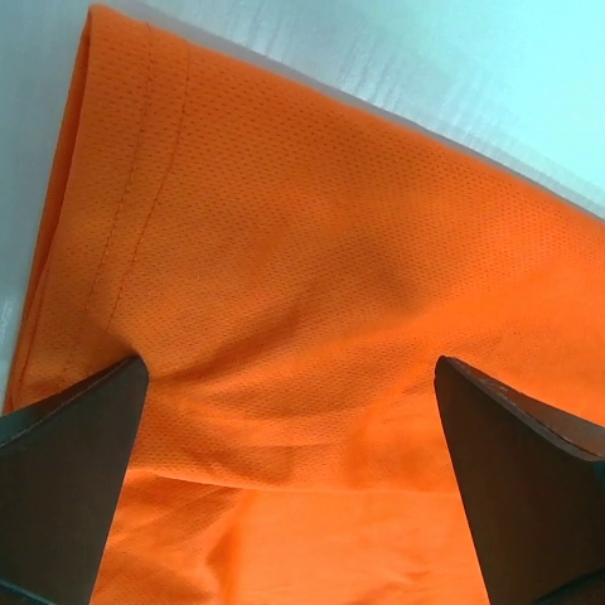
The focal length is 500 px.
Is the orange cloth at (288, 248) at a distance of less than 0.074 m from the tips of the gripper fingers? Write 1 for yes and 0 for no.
1
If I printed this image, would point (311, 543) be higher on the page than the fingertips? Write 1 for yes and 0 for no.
0
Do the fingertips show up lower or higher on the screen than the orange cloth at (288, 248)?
lower
